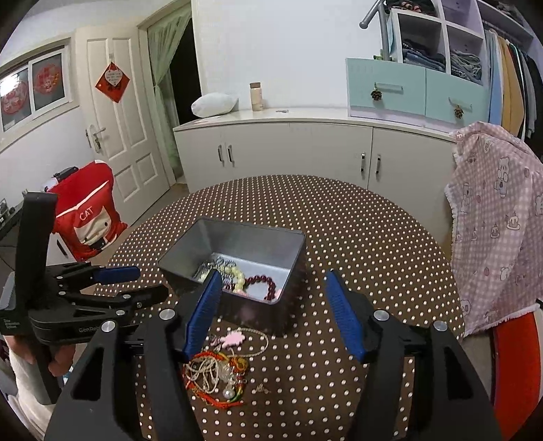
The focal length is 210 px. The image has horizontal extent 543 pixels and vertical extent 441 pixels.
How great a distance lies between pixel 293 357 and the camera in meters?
0.176

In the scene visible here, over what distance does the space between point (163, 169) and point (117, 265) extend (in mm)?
2171

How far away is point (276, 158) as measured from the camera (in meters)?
1.035

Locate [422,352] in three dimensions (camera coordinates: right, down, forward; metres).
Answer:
(0.056, 0.050, 0.054)

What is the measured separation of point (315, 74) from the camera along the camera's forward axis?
1.081 meters

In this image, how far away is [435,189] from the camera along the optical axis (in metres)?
0.764

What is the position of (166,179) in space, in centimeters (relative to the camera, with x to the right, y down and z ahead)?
(-119.5, -46.8, 219.3)

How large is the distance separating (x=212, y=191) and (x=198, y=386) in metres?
0.400

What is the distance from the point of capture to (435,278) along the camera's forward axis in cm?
21.2

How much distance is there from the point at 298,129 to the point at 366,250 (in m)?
0.771

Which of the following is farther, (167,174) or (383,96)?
(167,174)

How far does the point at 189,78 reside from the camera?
1.783 metres

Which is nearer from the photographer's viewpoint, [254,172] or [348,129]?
[348,129]

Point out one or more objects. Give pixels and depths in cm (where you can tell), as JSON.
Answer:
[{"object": "metal tin", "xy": [273, 236], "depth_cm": 24.2}, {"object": "red bead bracelet", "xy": [263, 283]}]

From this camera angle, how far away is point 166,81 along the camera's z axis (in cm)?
184.0

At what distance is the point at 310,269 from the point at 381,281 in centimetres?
9.3

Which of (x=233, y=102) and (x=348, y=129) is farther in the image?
(x=233, y=102)

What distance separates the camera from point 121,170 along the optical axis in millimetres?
1548
